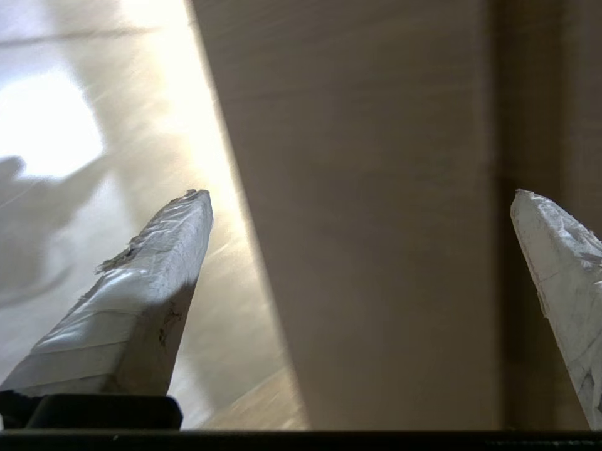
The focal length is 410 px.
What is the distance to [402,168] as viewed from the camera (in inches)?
8.62

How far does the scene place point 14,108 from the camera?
450 mm

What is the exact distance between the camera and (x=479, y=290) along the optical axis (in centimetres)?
20.5

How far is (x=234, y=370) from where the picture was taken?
0.667 meters

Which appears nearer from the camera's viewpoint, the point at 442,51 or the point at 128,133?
the point at 442,51

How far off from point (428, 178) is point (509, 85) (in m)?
0.063

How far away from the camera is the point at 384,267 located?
0.251 m

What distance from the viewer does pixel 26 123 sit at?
1.503 ft

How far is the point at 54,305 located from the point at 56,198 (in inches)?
5.11

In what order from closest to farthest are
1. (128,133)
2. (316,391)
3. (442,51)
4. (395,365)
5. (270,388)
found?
1. (442,51)
2. (395,365)
3. (316,391)
4. (128,133)
5. (270,388)

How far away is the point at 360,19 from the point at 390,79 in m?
0.034

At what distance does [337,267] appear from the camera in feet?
0.946

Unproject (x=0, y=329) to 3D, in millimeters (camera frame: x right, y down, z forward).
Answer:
(-339, 118, 479)

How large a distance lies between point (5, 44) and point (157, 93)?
0.152 metres

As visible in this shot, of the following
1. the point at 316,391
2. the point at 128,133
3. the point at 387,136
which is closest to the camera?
the point at 387,136

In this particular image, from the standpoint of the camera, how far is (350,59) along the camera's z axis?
21.9cm

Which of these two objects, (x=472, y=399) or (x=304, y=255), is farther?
(x=304, y=255)

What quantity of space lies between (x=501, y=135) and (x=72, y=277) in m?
0.510

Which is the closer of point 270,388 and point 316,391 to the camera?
point 316,391

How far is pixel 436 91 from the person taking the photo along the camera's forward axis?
185 mm

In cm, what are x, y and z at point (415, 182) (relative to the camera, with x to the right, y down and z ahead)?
(6.2, -2.3, 21.6)

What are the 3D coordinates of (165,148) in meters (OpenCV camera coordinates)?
(-0.177, -0.102, 0.543)

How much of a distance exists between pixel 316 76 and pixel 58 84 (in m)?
0.363
